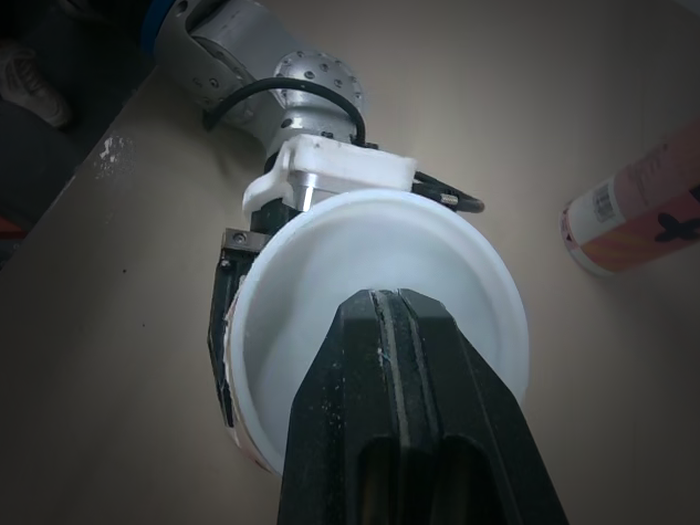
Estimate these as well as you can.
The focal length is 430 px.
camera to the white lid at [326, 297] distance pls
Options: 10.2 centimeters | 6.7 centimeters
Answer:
10.2 centimeters
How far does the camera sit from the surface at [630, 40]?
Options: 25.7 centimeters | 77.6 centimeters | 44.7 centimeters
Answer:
44.7 centimeters
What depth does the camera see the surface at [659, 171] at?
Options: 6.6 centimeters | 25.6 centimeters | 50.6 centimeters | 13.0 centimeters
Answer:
25.6 centimeters
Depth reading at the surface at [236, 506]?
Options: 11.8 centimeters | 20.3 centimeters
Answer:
20.3 centimeters
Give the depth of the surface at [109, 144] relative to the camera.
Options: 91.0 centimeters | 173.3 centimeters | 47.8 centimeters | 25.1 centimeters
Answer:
25.1 centimeters
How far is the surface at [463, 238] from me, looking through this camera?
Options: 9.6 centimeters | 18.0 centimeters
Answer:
9.6 centimeters
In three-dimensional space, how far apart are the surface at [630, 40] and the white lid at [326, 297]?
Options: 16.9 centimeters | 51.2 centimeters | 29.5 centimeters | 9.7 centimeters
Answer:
51.2 centimeters
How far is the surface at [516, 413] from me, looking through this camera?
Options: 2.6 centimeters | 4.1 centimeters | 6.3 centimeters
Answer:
6.3 centimeters
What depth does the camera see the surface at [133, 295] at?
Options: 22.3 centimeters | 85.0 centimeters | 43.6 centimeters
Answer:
22.3 centimeters
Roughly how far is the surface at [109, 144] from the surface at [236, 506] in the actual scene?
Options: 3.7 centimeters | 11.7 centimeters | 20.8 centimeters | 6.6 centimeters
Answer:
20.8 centimeters
